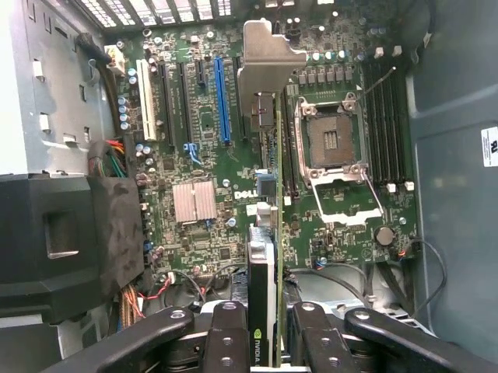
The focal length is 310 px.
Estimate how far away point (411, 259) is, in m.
0.358
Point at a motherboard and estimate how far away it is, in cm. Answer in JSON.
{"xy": [206, 172], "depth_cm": 34.1}
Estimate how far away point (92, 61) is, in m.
0.293
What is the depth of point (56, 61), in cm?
24.2
